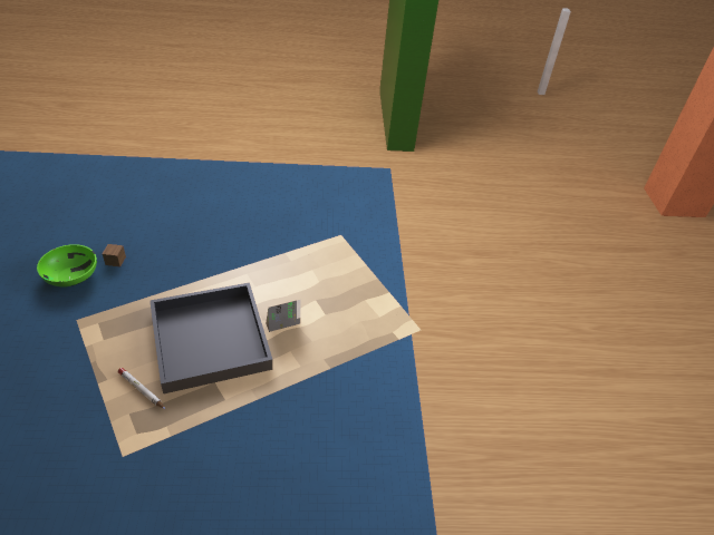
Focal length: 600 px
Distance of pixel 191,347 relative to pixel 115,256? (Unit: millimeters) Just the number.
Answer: 220
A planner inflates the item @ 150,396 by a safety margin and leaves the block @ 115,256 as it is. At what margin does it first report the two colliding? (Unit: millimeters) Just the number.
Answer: 212
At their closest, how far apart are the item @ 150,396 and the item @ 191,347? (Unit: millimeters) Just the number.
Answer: 10
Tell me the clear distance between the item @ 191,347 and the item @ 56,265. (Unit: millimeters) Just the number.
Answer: 113
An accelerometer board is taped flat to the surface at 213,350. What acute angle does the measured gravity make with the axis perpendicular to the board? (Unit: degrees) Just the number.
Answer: 0
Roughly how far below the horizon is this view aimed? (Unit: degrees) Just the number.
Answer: 43
